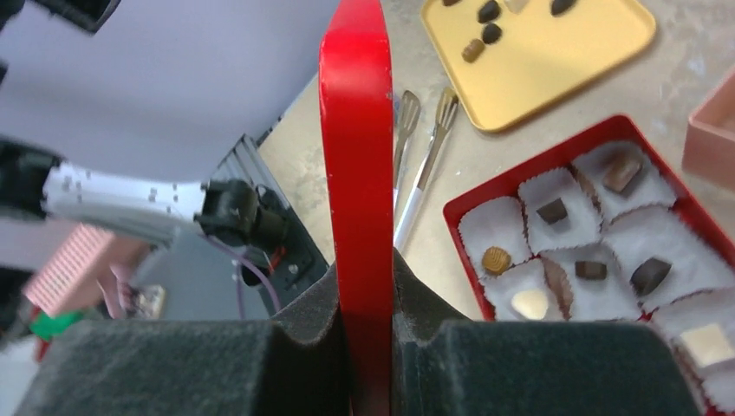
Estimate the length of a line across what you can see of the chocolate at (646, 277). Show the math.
Actual span ≈ 3.5 cm
Opposite edges: (634, 290), (663, 261)
Span in pixels = √((663 - 634)² + (290 - 261)²) = 41 px
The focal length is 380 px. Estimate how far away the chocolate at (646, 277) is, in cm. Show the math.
Depth = focal length · actual span / span in pixels = 380 · 3.5 / 41 = 32.4 cm
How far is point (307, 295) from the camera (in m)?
0.093
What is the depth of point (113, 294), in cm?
84.4
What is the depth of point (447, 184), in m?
0.499
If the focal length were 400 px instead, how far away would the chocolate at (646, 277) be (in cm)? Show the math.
Depth = focal length · actual span / span in pixels = 400 · 3.5 / 41 = 34.1 cm
